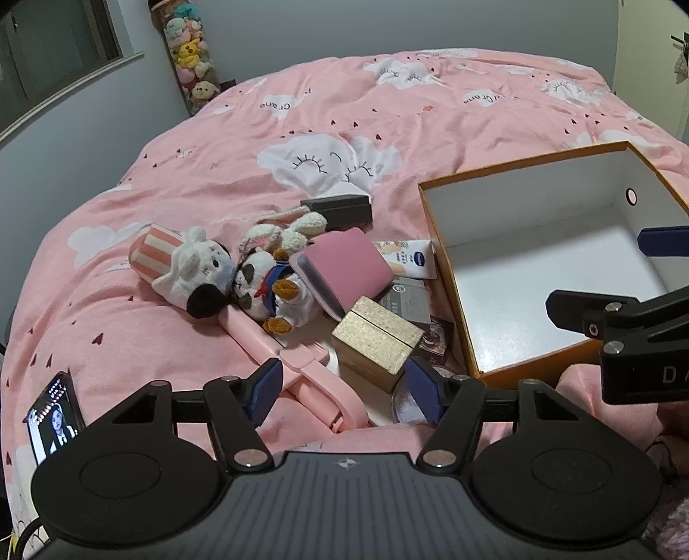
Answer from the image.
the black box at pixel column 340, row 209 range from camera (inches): 14.8
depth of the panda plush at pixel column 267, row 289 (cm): 28.2
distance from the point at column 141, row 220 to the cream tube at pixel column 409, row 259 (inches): 15.2
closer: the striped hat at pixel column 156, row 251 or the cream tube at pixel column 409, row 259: striped hat
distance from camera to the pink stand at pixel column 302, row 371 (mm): 261
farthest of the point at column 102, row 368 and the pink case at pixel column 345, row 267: pink case at pixel column 345, row 267
